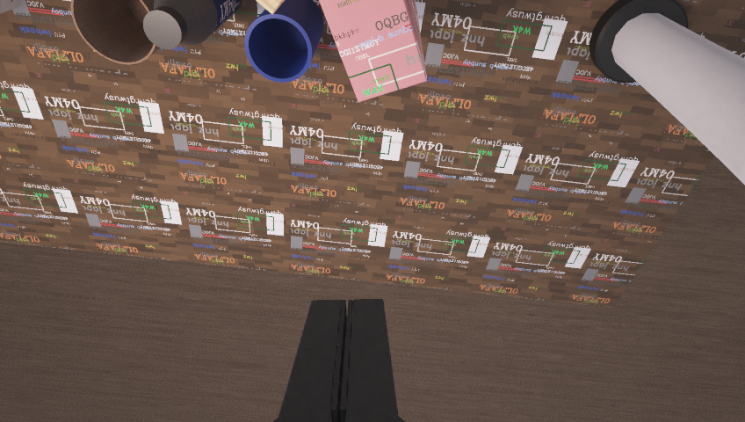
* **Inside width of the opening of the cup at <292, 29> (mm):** 55 mm
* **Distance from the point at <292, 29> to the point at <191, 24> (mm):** 135 mm
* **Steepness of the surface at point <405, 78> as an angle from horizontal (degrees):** 0 deg
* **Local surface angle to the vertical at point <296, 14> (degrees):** 0 deg
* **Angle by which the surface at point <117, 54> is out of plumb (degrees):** 0 deg
